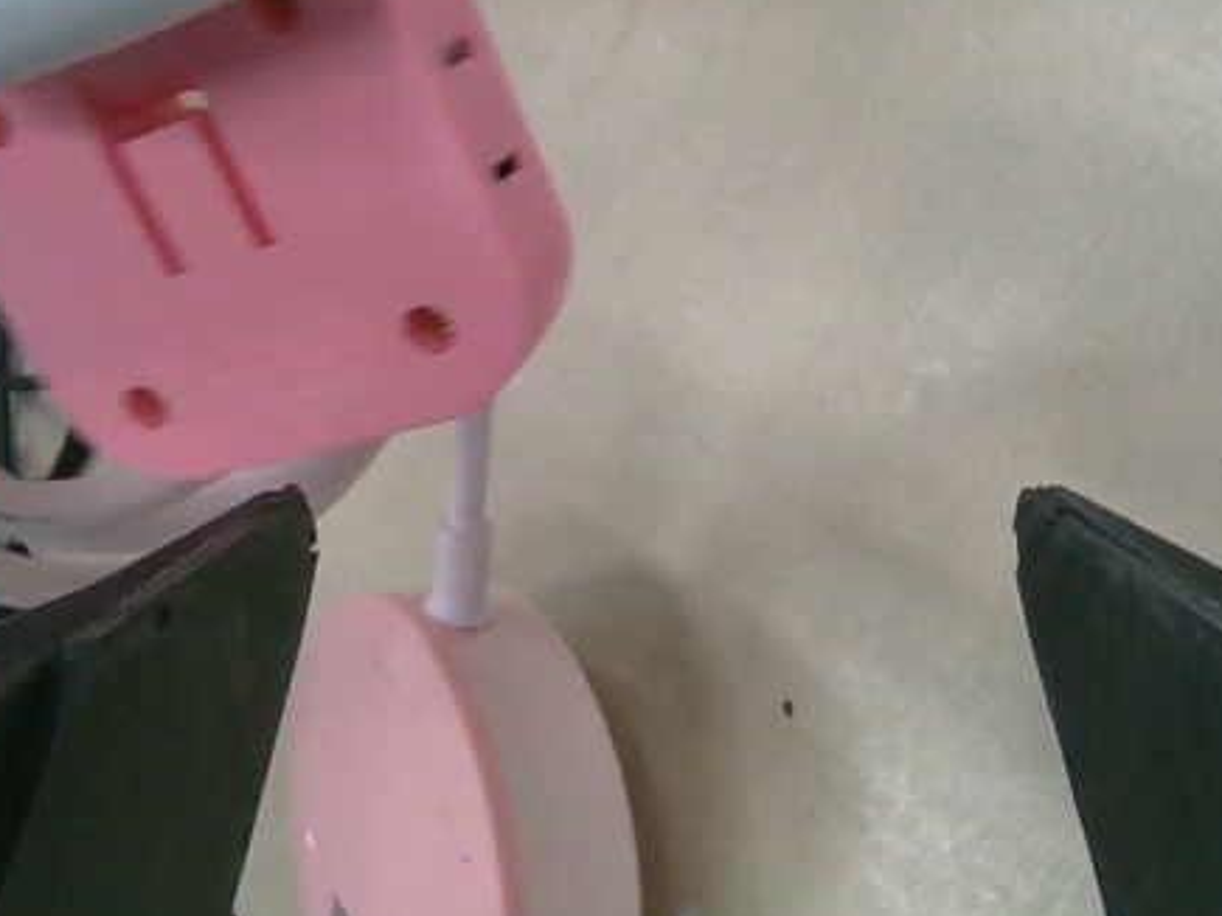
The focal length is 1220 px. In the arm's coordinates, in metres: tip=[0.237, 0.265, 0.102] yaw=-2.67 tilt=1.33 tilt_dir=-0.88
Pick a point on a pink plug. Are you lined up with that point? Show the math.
Pink plug: at (248, 206)
Where the gripper would land if it went straight down: (664, 511)
Error right in the image ~ -0.007 m
Error up in the image ~ 0.022 m
Image right, in the arm's axes = (cos(yaw), sin(yaw)) = (cos(-2.67), sin(-2.67)) = (-0.891, -0.454)
Image up, in the arm's axes = (-sin(yaw), cos(yaw)) = (0.454, -0.891)
Move = error right * image right + error up * image up = -0.007 * (-0.891, -0.454) + 0.022 * (0.454, -0.891) = (0.016, -0.016) m
Target = tip + move = (0.237, 0.265) + (0.016, -0.016) = (0.253, 0.249) m
Length of the move = sqrt(0.016**2 + (-0.016)**2) = 0.023 m
Lined up (within 0.02 m)? 0.023 >= 0.02, so no
